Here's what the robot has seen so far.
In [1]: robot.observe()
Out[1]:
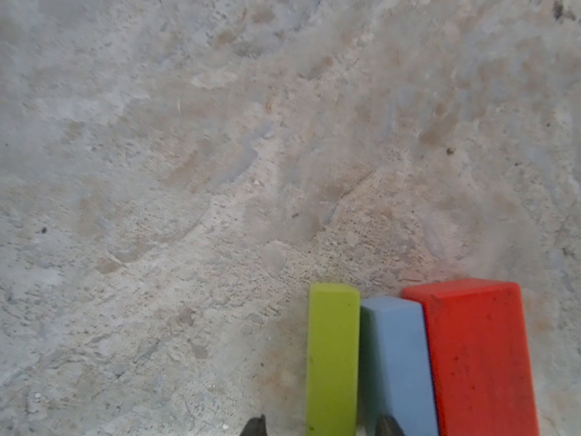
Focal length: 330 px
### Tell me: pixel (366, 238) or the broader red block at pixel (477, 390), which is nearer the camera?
The closer one is the broader red block at pixel (477, 390).

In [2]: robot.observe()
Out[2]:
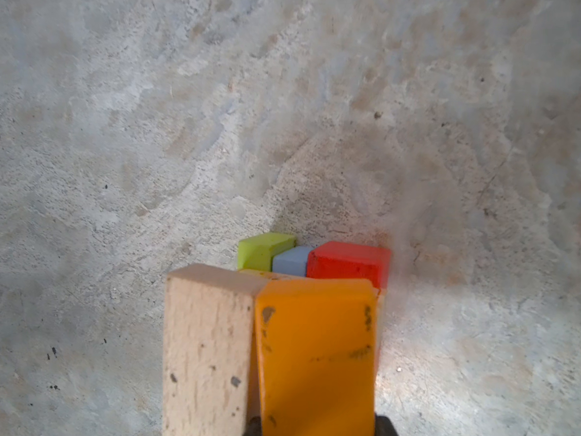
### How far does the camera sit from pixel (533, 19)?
Approximately 11.8cm.

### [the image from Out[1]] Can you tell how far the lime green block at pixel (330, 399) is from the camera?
Depth: 9.0cm.

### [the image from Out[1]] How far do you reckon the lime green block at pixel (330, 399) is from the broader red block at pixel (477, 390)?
roughly 4.4cm

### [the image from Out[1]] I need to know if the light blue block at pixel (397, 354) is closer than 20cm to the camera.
Yep

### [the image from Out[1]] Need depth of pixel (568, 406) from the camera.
It's 11.2cm away.

